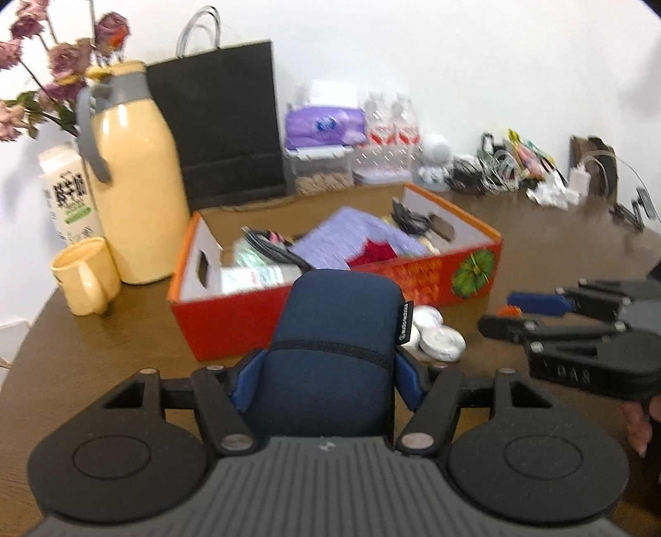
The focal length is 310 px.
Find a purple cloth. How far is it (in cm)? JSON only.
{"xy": [341, 239], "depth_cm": 34.9}
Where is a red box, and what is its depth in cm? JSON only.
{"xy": [219, 327], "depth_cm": 24.2}
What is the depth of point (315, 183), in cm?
52.3
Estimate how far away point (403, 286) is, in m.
0.273
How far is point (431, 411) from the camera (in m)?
0.072
